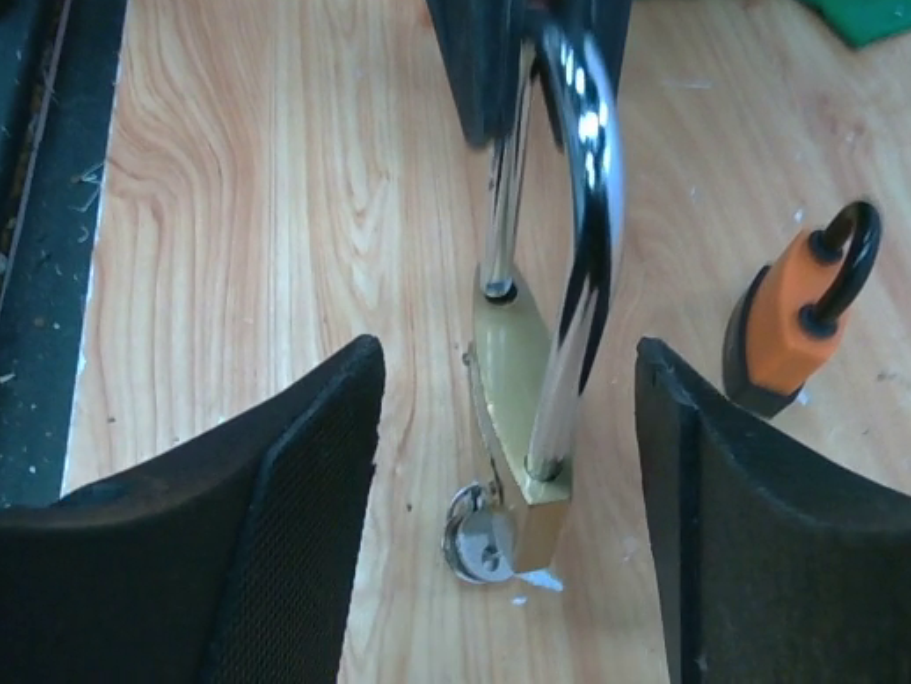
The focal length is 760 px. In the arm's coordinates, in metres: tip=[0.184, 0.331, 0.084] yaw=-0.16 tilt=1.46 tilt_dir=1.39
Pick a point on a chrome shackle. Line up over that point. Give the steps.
Chrome shackle: at (509, 401)
Going straight down, the gripper lands at: (511, 357)
Gap right in the image ≈ 0.000 m
Gap up in the image ≈ -0.008 m
Image right, in the arm's axes = (cos(yaw), sin(yaw)) = (cos(-0.16), sin(-0.16)) = (0.987, -0.159)
Image up, in the arm's axes = (-sin(yaw), cos(yaw)) = (0.159, 0.987)
Move = gap right · image right + gap up · image up = 0.000 · (0.987, -0.159) + (-0.008) · (0.159, 0.987) = (-0.001, -0.008) m
Target = tip + move = (0.184, 0.331) + (-0.001, -0.008) = (0.183, 0.323) m
Length of the move = √((-0.001)² + (-0.008)²) = 0.008 m
Lined up to begin with (within 0.02 m)? 0.008 < 0.02, so yes
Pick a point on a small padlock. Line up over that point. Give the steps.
Small padlock: at (788, 319)
Going straight down, the gripper lands at: (511, 357)
Gap right in the image ≈ 0.080 m
Gap up in the image ≈ 0.033 m
Image right, in the arm's axes = (cos(yaw), sin(yaw)) = (cos(-0.16), sin(-0.16)) = (0.987, -0.159)
Image up, in the arm's axes = (-sin(yaw), cos(yaw)) = (0.159, 0.987)
Move = gap right · image right + gap up · image up = 0.080 · (0.987, -0.159) + 0.033 · (0.159, 0.987) = (0.084, 0.020) m
Target = tip + move = (0.184, 0.331) + (0.084, 0.020) = (0.268, 0.351) m
Length of the move = √(0.084² + 0.020²) = 0.086 m
Lined up to begin with (within 0.02 m)? 0.086 ≥ 0.02, so no
